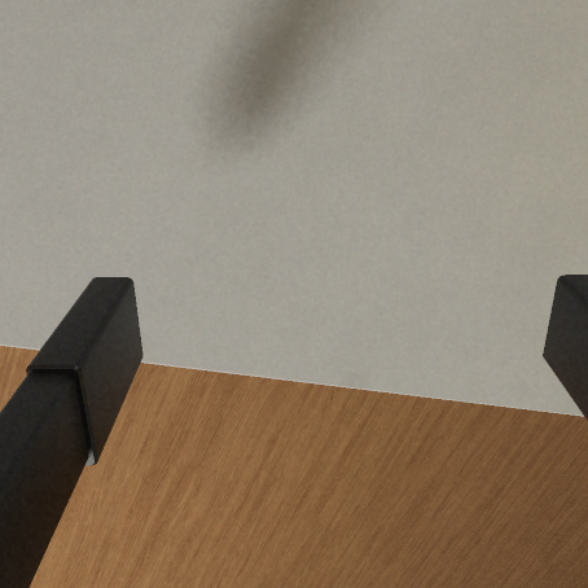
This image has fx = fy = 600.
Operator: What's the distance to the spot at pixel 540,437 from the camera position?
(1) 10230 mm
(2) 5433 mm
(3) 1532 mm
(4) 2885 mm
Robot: 3
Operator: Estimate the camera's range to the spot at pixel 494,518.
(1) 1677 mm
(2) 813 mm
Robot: 1
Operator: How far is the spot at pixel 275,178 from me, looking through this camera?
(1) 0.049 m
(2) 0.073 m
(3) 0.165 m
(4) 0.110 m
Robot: 3
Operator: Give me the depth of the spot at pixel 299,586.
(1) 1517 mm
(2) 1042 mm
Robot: 1
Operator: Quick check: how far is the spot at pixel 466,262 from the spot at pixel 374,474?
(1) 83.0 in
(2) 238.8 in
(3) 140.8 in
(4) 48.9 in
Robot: 4
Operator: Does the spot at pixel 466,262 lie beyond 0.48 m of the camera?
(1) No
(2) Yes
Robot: 1
